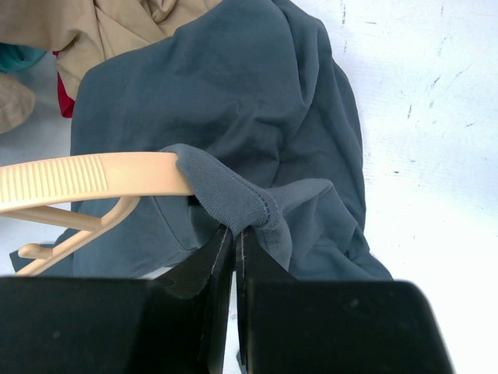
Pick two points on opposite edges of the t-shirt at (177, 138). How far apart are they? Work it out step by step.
Real size ≈ 33.2 cm
Endpoints: (72, 137), (361, 140)
Size in pixels = √((361 - 72)² + (140 - 137)²) = 289 px
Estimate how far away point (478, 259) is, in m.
0.32
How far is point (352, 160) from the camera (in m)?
0.33
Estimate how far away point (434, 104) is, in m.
0.34
